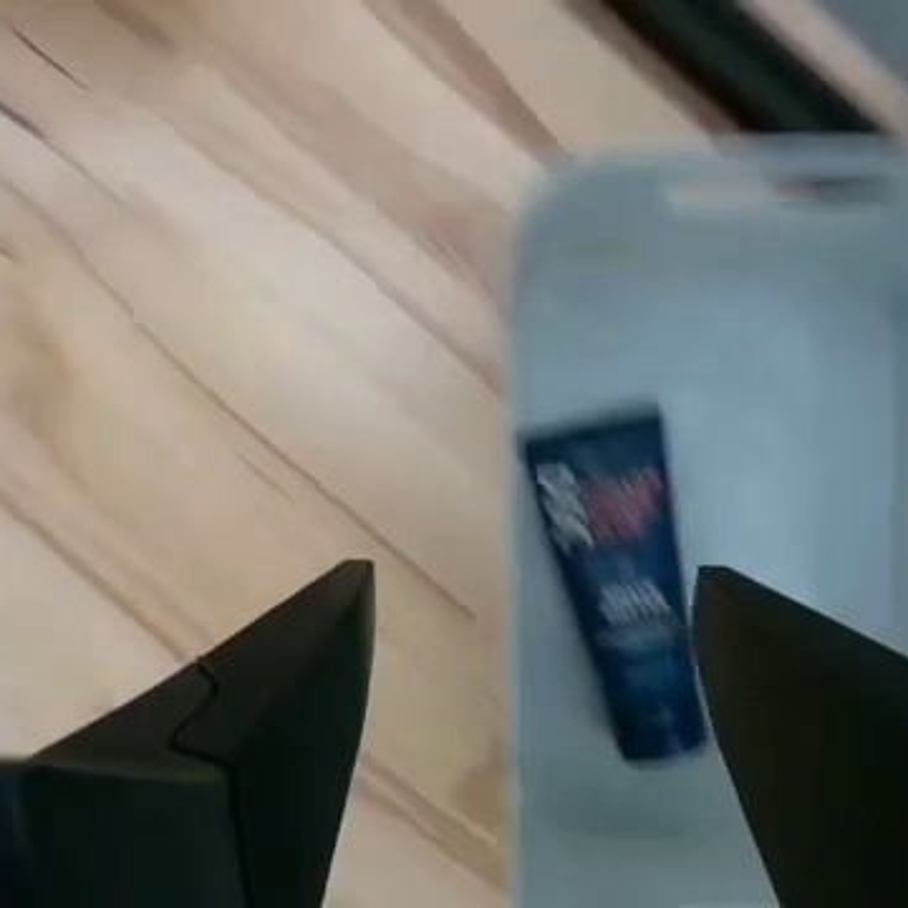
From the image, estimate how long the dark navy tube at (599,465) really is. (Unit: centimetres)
Taking its longest dimension, the dark navy tube at (599,465) measures about 10.6 cm.
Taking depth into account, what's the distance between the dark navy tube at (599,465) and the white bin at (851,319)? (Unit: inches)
As the crow flies, the dark navy tube at (599,465) to the white bin at (851,319) is 3.7 in.
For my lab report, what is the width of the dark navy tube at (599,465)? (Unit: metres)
The true width of the dark navy tube at (599,465) is 0.034 m.
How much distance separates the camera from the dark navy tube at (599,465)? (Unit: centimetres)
The dark navy tube at (599,465) appears at a camera distance of 25.6 cm.
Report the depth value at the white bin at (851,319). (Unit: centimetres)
The estimated depth of the white bin at (851,319) from the camera is 26.2 cm.
